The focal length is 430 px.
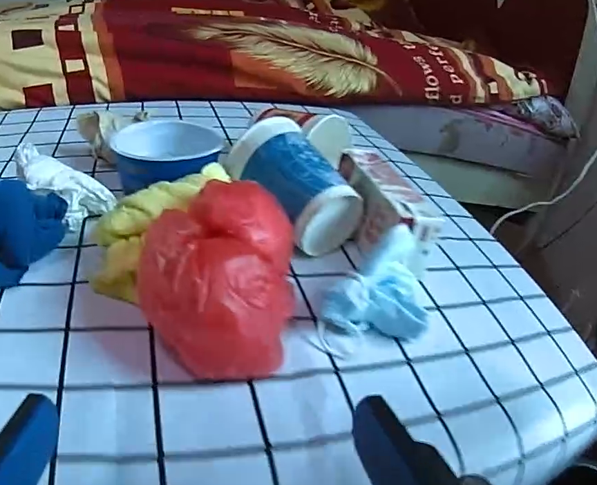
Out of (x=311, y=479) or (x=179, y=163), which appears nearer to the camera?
(x=311, y=479)

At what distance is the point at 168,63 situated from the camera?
0.532 meters

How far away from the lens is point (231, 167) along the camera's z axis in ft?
0.960

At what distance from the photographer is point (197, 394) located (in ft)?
0.585

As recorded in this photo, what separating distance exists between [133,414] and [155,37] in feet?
1.771

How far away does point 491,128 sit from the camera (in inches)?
31.48

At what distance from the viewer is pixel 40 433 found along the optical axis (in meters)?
0.084

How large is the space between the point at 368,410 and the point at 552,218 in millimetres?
1169

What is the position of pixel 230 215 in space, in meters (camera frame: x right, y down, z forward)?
(-0.032, -0.013, 0.198)

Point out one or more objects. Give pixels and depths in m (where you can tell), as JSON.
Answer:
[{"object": "white wad", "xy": [62, 178], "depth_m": 0.249}, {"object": "light blue mask", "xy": [380, 299], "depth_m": 0.229}, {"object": "blue crumpled wad", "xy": [0, 230], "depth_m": 0.198}, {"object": "yellow wad", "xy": [138, 230]}, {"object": "blue bowl", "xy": [166, 150]}, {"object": "red plastic bag", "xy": [218, 278], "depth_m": 0.175}]

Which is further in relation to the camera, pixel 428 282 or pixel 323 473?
pixel 428 282

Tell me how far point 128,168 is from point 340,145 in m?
0.186

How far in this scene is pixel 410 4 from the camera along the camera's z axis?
4.524 feet

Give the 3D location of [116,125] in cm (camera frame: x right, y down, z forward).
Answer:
(-15.3, -10.6, 33.4)

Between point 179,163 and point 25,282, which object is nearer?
point 25,282

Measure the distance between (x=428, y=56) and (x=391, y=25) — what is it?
0.725m

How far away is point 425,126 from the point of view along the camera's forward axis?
748mm

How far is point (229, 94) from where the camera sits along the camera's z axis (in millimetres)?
568
